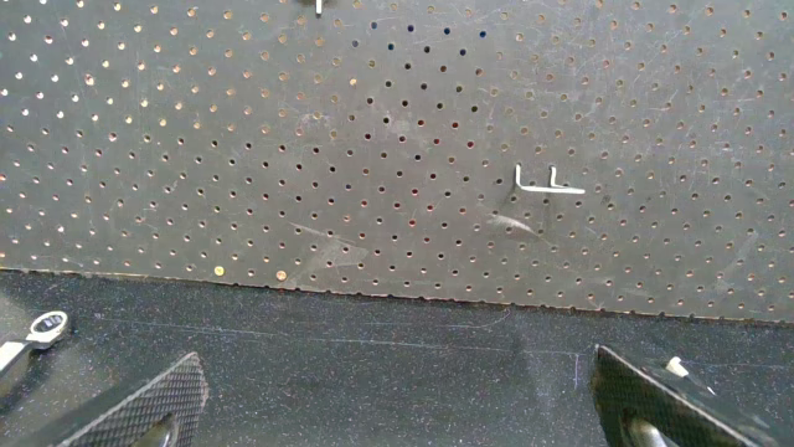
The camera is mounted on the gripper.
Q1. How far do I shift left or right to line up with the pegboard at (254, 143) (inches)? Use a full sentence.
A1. The left/right displacement of the pegboard relative to the tool tip is 4.6 in to the left.

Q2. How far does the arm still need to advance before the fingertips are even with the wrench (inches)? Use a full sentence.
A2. To be level with the wrench, the gripper must still advance 5.1 in.

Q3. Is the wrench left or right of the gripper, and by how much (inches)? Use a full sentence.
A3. The horizontal offset in the image from the tool tip to the wrench is 9.7 in to the left.

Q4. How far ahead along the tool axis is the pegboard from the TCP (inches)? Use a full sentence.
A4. Along where the gripper points, the separation between its tips and the pegboard is 8.8 in.

